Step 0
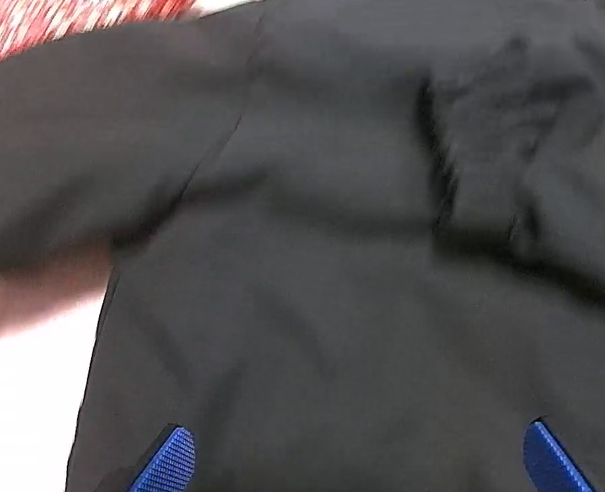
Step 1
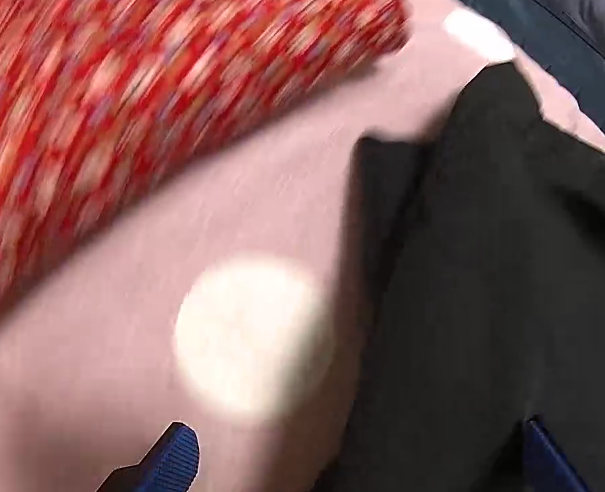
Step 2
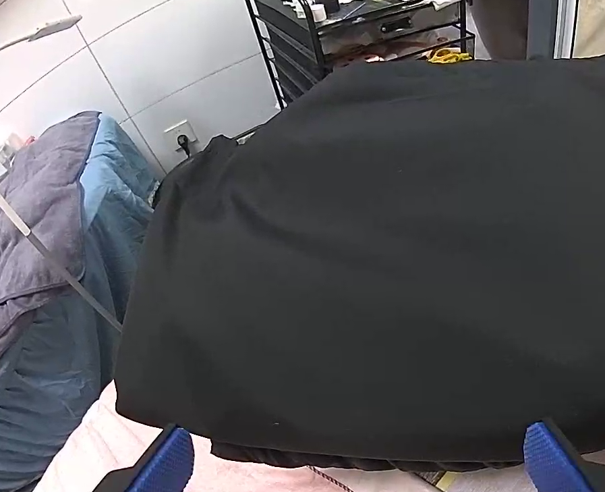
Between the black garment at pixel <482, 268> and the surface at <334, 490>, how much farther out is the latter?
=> The front-to-back separation from the black garment at pixel <482, 268> back to the surface at <334, 490> is 16.7 cm.
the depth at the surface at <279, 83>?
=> Seen from the camera, the surface at <279, 83> lies at a depth of 110.9 cm.
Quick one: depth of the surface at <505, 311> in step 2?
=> The camera's distance to the surface at <505, 311> in step 2 comes out to 15.7 cm.
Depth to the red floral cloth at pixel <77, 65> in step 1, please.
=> The estimated depth of the red floral cloth at pixel <77, 65> in step 1 from the camera is 12.9 cm.
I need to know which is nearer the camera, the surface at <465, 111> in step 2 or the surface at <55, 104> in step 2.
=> Of the two, the surface at <465, 111> in step 2 and the surface at <55, 104> in step 2, the one nearest the camera is the surface at <465, 111> in step 2.
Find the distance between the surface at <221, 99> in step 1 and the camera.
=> The surface at <221, 99> in step 1 sits 16.9 cm from the camera.
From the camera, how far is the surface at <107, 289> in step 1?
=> From where the picture was taken, the surface at <107, 289> in step 1 is about 17.5 cm away.
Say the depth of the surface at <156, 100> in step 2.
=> The distance between the lens and the surface at <156, 100> in step 2 is 117.0 cm.
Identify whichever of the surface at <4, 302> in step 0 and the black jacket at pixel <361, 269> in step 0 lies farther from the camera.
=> Measured from the camera, the farther of the surface at <4, 302> in step 0 and the black jacket at pixel <361, 269> in step 0 is the surface at <4, 302> in step 0.
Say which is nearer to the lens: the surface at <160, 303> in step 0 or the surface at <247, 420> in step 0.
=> In the depth comparison of the surface at <160, 303> in step 0 and the surface at <247, 420> in step 0, the closer one is the surface at <247, 420> in step 0.
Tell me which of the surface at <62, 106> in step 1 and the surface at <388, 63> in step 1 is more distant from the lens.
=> Between the surface at <62, 106> in step 1 and the surface at <388, 63> in step 1, the more distant from the lens is the surface at <388, 63> in step 1.
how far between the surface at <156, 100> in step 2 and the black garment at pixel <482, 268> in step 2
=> The actual distance between the surface at <156, 100> in step 2 and the black garment at pixel <482, 268> in step 2 is close to 122.4 cm.
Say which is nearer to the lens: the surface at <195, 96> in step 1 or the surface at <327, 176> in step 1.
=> For the surface at <195, 96> in step 1 versus the surface at <327, 176> in step 1, closer to the camera is the surface at <195, 96> in step 1.
